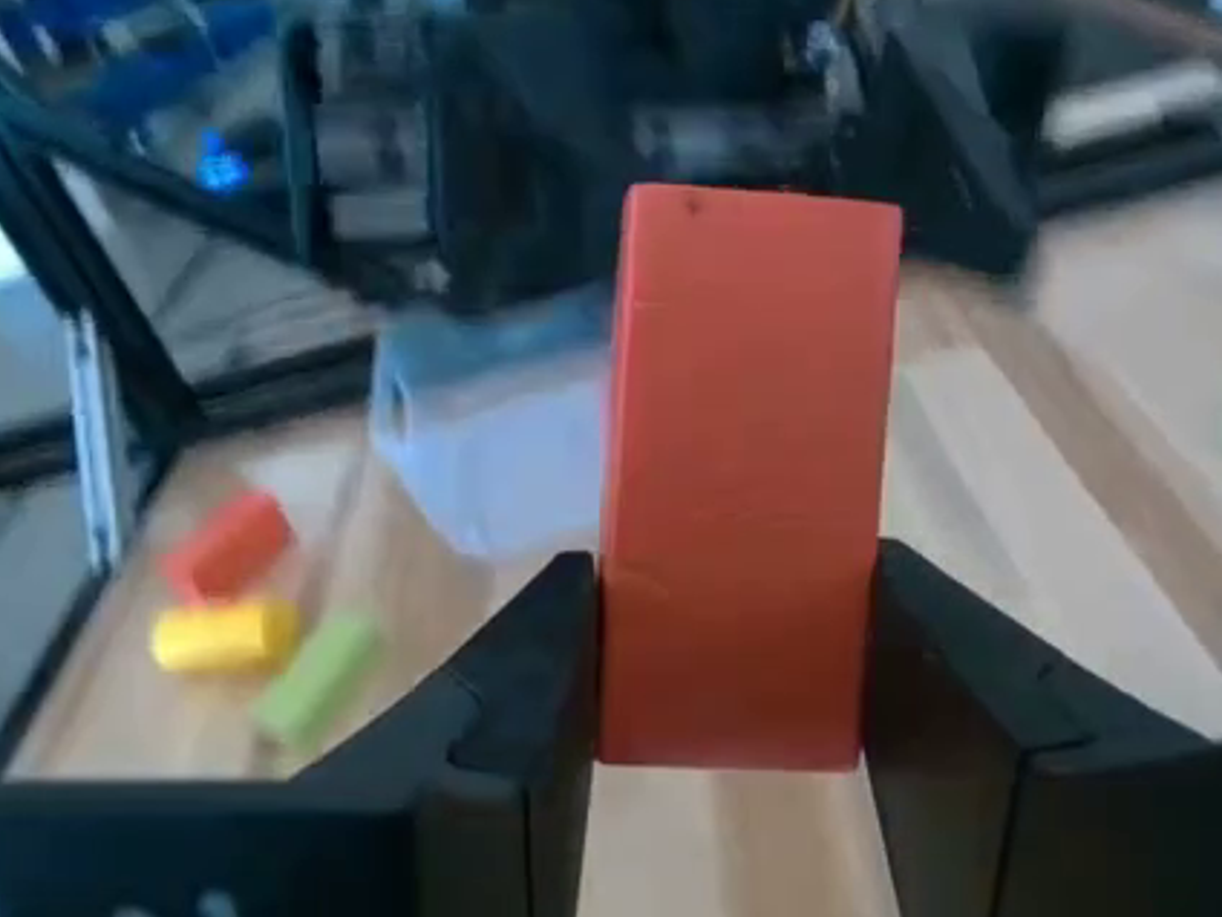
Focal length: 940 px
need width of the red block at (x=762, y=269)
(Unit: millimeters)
28 mm
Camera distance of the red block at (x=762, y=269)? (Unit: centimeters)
9.5 cm
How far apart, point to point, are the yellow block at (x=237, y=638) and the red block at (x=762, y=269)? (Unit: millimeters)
387 mm
